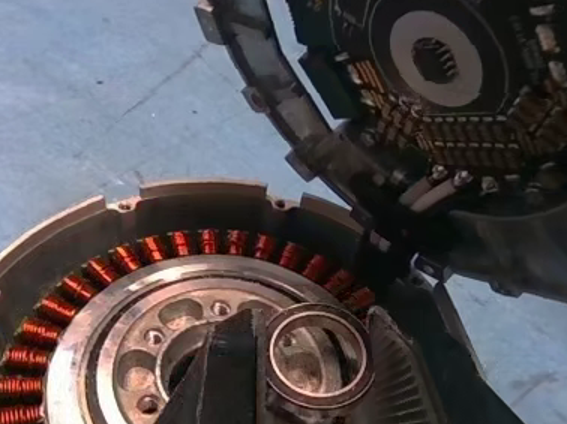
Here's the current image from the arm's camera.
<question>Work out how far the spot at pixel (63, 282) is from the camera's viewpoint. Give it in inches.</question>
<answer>About 4.8 inches.</answer>
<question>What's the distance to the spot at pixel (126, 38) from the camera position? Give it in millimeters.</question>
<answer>About 247 millimeters.</answer>
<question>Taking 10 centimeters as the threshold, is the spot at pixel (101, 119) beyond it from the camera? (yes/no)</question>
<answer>Yes.</answer>
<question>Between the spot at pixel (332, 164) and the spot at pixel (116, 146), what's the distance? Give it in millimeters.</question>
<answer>About 102 millimeters.</answer>
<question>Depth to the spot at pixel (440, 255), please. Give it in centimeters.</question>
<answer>About 11.5 centimeters.</answer>
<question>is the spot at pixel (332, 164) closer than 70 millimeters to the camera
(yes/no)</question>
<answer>No.</answer>
